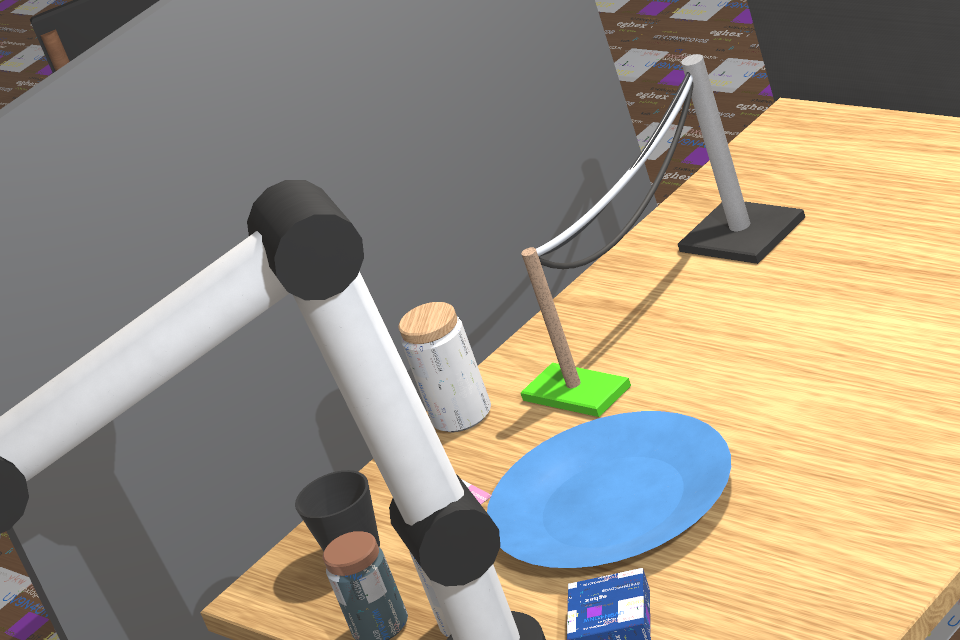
larger camera distance the cup at 337,506 or pixel 349,382:
cup at 337,506
d(the plate at 609,489, the jar at 364,587) (m):
0.31
depth of pixel 567,452 (m):
2.72
sensor-to-pixel 387,546 distance (m):
2.70
